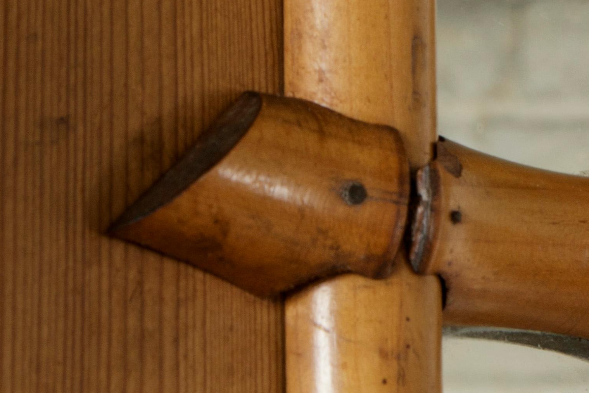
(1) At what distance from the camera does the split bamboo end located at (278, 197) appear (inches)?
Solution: Roughly 17.1 inches from the viewpoint.
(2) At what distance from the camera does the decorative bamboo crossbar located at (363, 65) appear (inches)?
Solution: Roughly 17.8 inches from the viewpoint.
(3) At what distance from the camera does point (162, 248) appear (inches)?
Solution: Roughly 17.0 inches from the viewpoint.
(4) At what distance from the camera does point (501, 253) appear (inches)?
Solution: Roughly 17.9 inches from the viewpoint.
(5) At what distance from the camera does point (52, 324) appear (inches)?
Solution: Roughly 16.6 inches from the viewpoint.
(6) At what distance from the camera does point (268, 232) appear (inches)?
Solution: Roughly 17.1 inches from the viewpoint.
